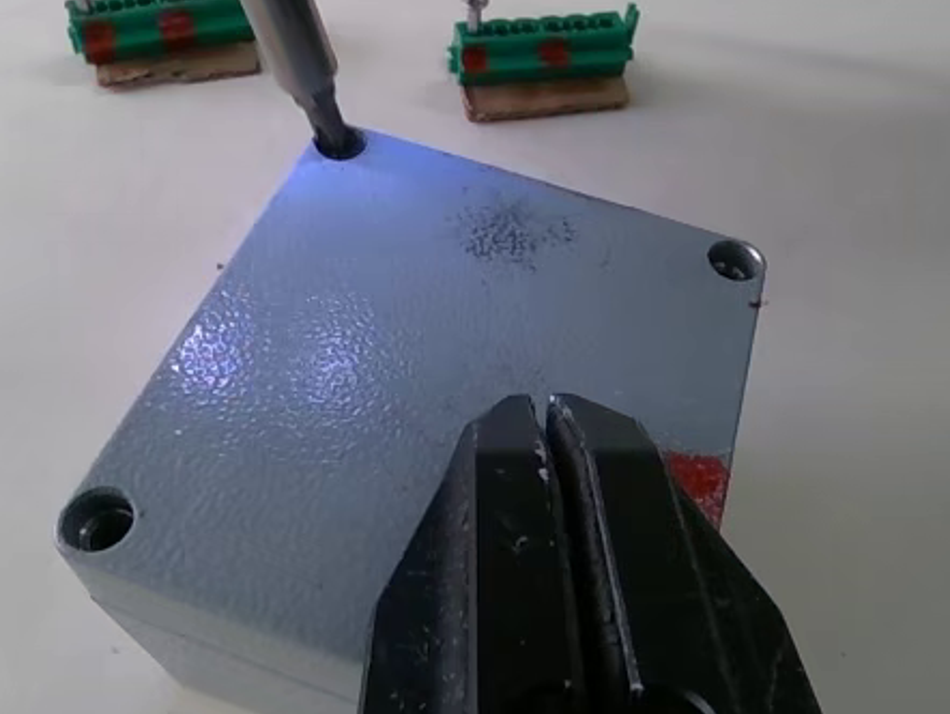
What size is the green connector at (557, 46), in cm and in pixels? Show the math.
Real size ≈ 4.6 cm
Edge pixels: (451, 57), (630, 39)
Size in the image = √((630 − 451)² + (57 − 39)²) = 180 px
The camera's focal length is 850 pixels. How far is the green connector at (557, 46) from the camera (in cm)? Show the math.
Depth = focal length × real size ÷ size in the image = 850 × 4.6 ÷ 180 = 21.7 cm
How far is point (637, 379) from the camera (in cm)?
11.2
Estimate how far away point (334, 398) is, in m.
0.107
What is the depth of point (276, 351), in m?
0.110
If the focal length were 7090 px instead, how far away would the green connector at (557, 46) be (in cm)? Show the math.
Depth = focal length × real size ÷ size in the image = 7090 × 4.6 ÷ 180 = 181.2 cm
